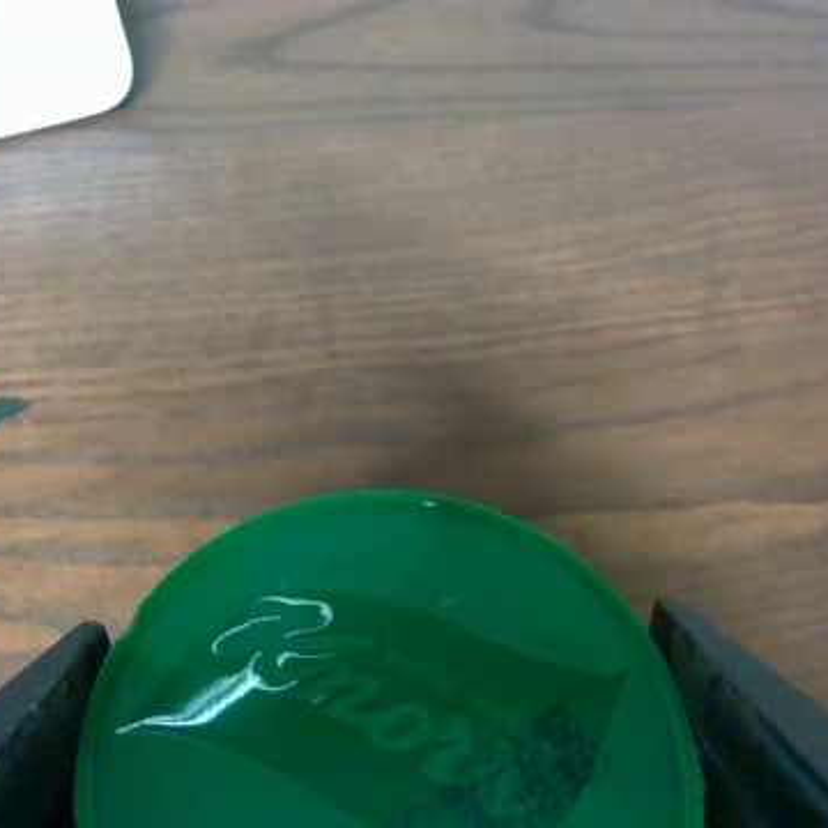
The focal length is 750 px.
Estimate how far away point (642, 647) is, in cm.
7.4
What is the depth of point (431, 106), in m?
0.318
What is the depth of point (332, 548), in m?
0.076
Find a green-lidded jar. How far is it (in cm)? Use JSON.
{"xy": [385, 668], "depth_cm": 7.0}
